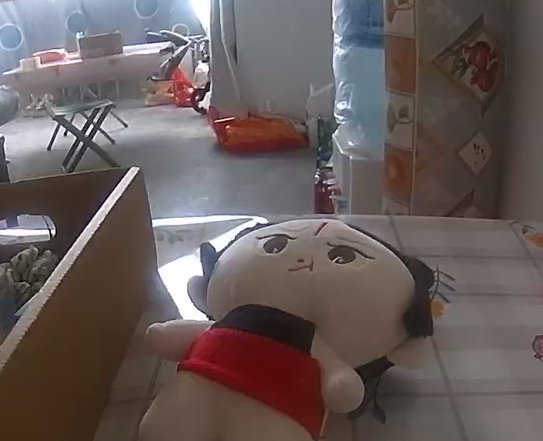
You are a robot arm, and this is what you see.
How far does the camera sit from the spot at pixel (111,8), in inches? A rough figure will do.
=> Around 145 in.
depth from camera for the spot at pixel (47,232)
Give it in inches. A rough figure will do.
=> The spot at pixel (47,232) sits about 22 in away.
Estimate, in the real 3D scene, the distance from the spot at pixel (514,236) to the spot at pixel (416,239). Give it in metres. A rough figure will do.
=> About 0.12 m, straight-line.
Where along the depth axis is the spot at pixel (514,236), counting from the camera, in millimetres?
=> That's 611 mm.
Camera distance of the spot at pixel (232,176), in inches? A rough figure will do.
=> I'd estimate 86 in.
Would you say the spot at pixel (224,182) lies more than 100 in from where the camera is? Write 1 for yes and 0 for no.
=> 0
